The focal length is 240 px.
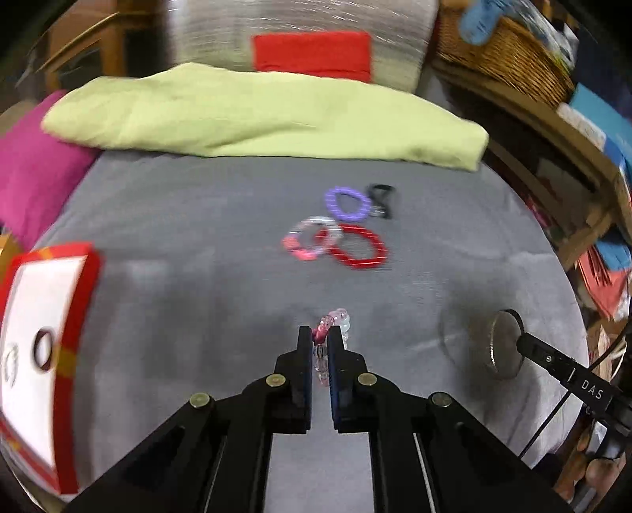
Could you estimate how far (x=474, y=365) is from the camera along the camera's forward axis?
0.18 m

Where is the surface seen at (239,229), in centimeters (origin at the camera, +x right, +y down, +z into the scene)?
(-8.1, -4.4, 24.5)

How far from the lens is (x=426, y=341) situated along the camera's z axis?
190 mm

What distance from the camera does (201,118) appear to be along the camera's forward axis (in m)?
0.28

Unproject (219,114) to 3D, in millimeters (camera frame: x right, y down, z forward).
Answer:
(-142, -232, 285)

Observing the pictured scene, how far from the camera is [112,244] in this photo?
0.22 m

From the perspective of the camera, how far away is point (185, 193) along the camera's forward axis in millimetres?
275

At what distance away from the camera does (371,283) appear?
8.66 inches

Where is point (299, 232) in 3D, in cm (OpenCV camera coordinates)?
(-1.7, -4.0, 24.9)

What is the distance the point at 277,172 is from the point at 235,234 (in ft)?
0.41

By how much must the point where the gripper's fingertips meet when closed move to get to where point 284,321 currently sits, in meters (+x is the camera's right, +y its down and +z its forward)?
(-0.025, 0.005, 0.061)

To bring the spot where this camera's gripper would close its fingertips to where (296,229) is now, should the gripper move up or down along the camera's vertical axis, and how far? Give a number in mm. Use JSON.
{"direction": "up", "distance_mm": 78}

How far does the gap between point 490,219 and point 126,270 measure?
51.2 centimetres

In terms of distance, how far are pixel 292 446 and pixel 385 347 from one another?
10.7 centimetres

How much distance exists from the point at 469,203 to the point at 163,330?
0.45 m

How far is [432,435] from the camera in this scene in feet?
0.18

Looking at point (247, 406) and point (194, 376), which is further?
point (194, 376)

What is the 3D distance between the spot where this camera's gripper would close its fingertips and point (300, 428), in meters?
0.07

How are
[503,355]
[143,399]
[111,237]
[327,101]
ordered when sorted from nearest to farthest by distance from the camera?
[143,399] < [503,355] < [111,237] < [327,101]

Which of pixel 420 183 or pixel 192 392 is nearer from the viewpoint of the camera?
pixel 192 392

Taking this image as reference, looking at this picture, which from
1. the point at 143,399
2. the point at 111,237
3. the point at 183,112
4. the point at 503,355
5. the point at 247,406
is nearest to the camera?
the point at 247,406

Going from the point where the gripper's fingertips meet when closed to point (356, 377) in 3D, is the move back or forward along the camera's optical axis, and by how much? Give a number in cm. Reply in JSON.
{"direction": "back", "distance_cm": 5.0}

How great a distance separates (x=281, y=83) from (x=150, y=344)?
0.43 metres

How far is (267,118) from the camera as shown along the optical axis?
0.31 meters

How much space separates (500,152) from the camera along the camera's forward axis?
0.60 m

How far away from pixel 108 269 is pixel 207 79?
0.42m

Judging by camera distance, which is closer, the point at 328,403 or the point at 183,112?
the point at 328,403
